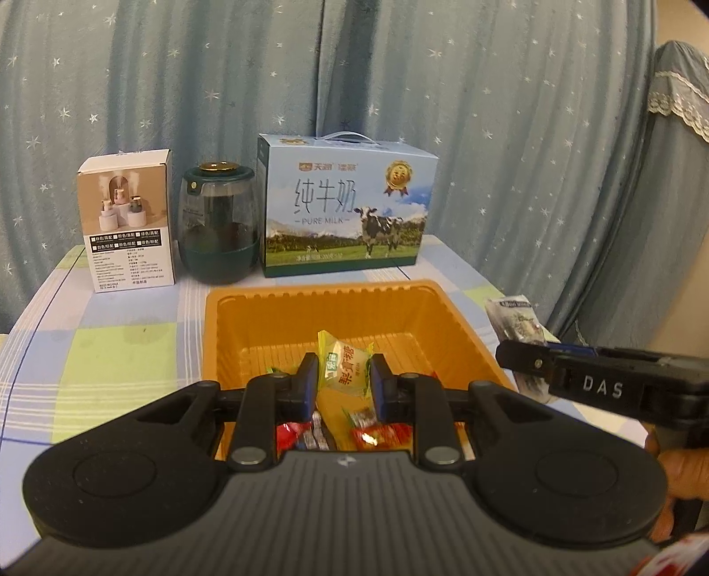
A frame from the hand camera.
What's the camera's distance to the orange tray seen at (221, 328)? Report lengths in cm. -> 30.7cm
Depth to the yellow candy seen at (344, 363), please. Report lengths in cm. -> 14.7cm
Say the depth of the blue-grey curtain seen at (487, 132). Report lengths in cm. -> 71.4cm
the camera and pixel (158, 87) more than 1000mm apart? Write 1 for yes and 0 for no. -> 0
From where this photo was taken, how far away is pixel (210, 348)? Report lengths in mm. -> 266mm
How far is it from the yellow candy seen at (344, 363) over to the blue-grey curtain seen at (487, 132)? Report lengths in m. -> 0.783m
